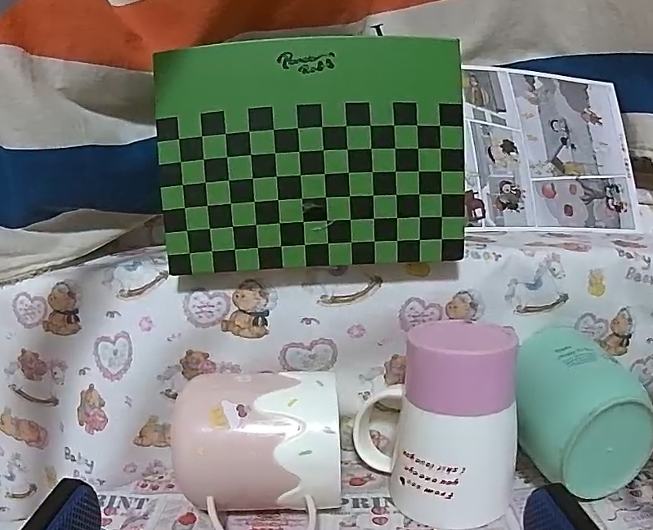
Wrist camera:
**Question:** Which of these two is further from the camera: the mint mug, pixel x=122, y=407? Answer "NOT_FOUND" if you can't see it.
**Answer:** pixel x=122, y=407

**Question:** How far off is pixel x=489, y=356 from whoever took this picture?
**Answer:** 9.7 in

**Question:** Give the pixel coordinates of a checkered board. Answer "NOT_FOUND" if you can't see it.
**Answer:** x=311, y=162

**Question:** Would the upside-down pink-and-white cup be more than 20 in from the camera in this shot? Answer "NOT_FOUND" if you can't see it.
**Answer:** no

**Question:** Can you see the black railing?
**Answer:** no

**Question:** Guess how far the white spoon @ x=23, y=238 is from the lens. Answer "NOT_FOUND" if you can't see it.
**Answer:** NOT_FOUND

